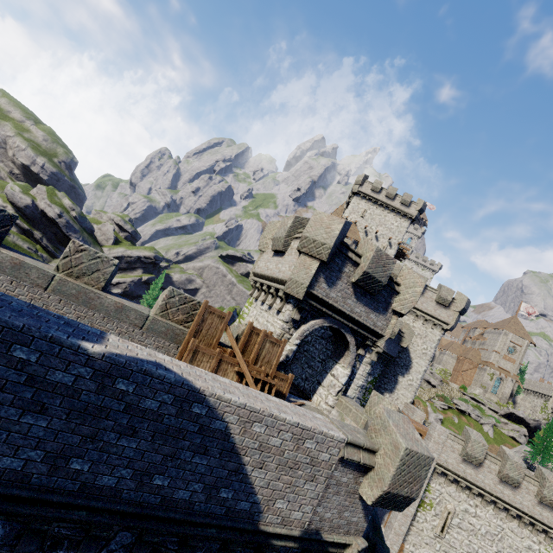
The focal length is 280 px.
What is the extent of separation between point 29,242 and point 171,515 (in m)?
59.3

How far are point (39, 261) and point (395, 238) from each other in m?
44.4

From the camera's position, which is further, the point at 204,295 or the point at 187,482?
the point at 204,295

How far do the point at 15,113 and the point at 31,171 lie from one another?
57.1ft

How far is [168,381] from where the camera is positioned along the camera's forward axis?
17.3ft

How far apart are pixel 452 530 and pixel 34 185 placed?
93.2m

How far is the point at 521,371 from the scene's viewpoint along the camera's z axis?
65125mm

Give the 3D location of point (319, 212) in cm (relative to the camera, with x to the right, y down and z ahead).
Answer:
(174, -258, 1123)

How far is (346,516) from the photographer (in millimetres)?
7469

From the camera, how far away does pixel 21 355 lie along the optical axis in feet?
14.3

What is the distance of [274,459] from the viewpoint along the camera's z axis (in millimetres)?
6348

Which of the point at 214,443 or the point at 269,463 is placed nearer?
the point at 214,443

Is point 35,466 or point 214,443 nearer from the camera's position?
point 35,466

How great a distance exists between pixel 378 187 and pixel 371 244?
3683cm

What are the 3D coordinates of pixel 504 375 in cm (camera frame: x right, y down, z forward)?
(4935, 2145, 5994)

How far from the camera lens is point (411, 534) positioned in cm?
2177

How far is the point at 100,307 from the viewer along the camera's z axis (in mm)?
8188

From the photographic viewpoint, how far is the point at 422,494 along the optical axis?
72.6 ft

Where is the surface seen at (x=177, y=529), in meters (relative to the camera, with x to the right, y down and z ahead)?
(-2.04, 5.22, 5.71)

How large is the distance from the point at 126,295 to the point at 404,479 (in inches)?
2524

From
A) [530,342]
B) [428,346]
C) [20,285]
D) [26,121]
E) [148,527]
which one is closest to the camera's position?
[148,527]

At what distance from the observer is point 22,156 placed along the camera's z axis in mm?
61531

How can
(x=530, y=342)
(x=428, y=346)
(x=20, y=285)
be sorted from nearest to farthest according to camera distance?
(x=20, y=285) < (x=428, y=346) < (x=530, y=342)
